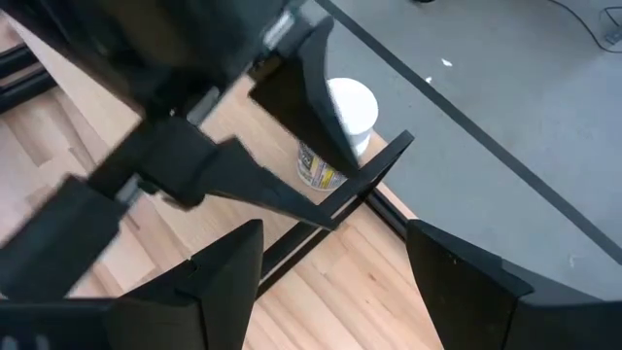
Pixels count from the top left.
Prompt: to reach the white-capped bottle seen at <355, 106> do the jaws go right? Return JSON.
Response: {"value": true}

